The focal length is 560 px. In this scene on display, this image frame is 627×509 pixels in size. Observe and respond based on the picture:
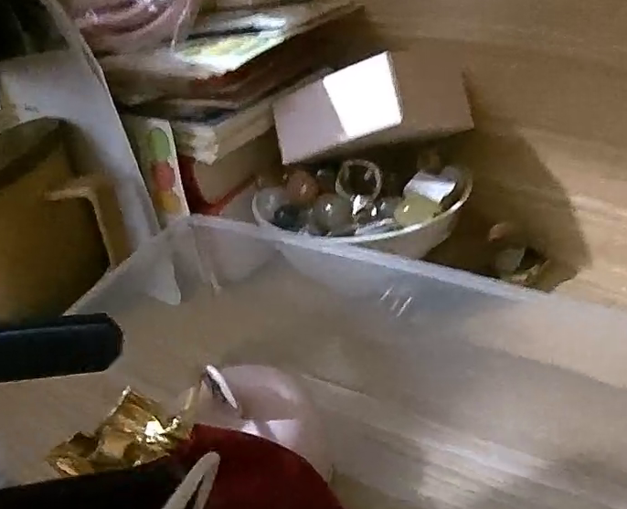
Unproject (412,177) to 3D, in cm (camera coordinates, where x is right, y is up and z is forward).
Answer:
(4.7, 3.8, 27.2)

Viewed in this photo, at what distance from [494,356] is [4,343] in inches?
7.79

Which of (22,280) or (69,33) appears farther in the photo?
(22,280)

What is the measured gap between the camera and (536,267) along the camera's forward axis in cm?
28.6

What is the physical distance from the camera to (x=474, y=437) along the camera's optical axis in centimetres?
20.8

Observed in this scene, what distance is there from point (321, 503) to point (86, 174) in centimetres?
21.4

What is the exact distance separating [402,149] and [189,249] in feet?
0.372

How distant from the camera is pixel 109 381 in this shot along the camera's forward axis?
0.906 feet

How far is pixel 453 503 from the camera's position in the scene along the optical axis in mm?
185

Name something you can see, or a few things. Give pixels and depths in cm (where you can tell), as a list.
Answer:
- clear plastic bin (536, 345)
- gold ribbon bow (117, 438): 14.7 cm
- red pouch (254, 491): 15.3 cm

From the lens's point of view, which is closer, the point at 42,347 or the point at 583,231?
the point at 42,347

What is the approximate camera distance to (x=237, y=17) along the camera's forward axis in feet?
0.873

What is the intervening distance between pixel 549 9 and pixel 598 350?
16.5cm

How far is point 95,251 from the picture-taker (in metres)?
0.304

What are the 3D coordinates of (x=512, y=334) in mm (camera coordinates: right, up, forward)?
(91, -36, 248)

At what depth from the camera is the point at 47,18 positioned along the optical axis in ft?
0.765

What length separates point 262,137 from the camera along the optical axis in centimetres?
28.6

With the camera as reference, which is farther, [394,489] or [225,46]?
[225,46]
